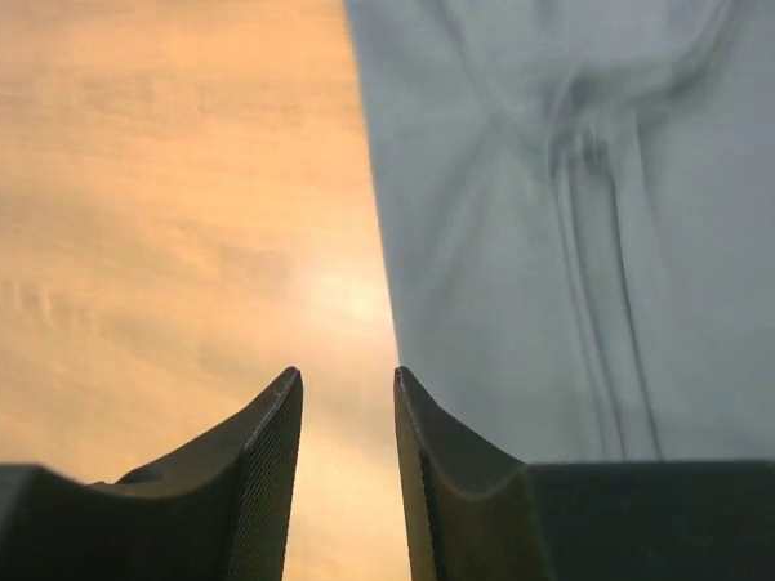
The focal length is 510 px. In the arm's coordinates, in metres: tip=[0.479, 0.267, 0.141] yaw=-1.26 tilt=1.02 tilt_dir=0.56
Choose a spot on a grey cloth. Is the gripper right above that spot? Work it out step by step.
Grey cloth: pixel (573, 151)
Where the gripper would land: (441, 370)
Error right in the image ≈ 0.068 m
Error up in the image ≈ 0.104 m
Image right, in the arm's axes = (cos(yaw), sin(yaw)) = (cos(-1.26), sin(-1.26)) = (0.306, -0.952)
Image up, in the arm's axes = (-sin(yaw), cos(yaw)) = (0.952, 0.306)
Move = error right * image right + error up * image up = 0.068 * (0.306, -0.952) + 0.104 * (0.952, 0.306) = (0.120, -0.033) m
Goal = tip + move = (0.479, 0.267) + (0.120, -0.033) = (0.599, 0.234) m
Distance to move = sqrt(0.120^2 + (-0.033)^2) = 0.124 m
Lined up (within 0.02 m)? 0.124 >= 0.02, so no
